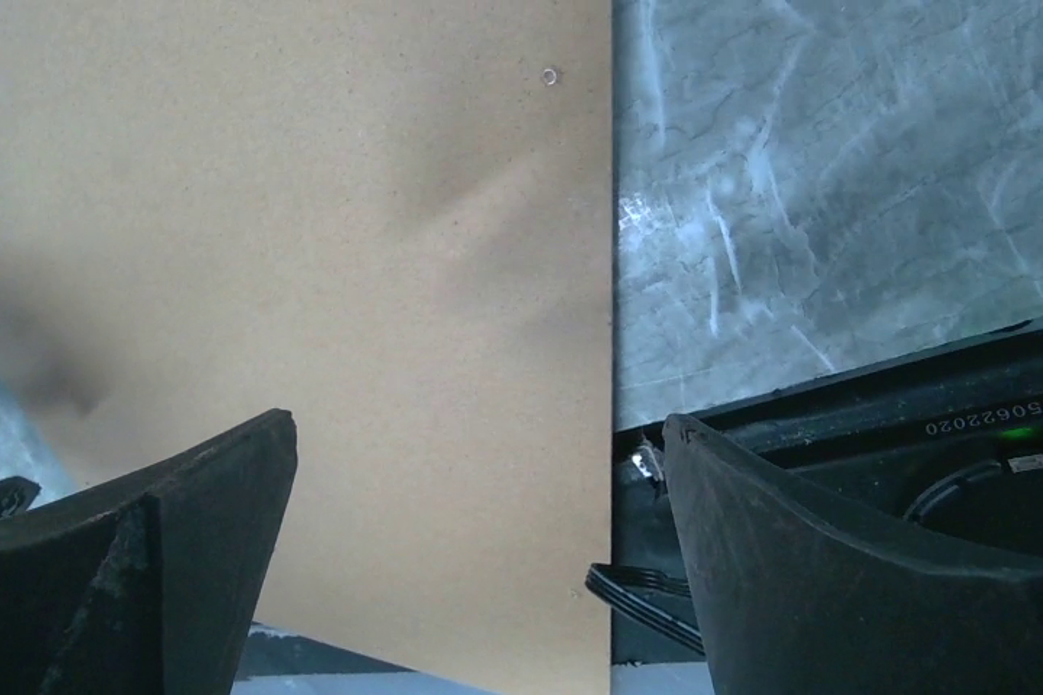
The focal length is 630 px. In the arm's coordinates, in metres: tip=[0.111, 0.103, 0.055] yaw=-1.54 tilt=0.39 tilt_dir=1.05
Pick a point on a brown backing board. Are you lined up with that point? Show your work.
Brown backing board: at (248, 206)
Going straight down, the gripper lands at: (534, 313)
Gap right in the picture ≈ -0.093 m
Gap up in the picture ≈ 0.020 m
Picture right, in the arm's axes = (cos(yaw), sin(yaw)) = (cos(-1.54), sin(-1.54)) = (0.031, -1.000)
Picture up, in the arm's axes = (-sin(yaw), cos(yaw)) = (1.000, 0.031)
Move = gap right × picture right + gap up × picture up = -0.093 × (0.031, -1.000) + 0.020 × (1.000, 0.031) = (0.017, 0.094) m
Target = tip + move = (0.111, 0.103) + (0.017, 0.094) = (0.128, 0.197) m
Length of the move = √(0.017² + 0.094²) = 0.096 m
Lined up (within 0.02 m)? 0.096 ≥ 0.02, so no
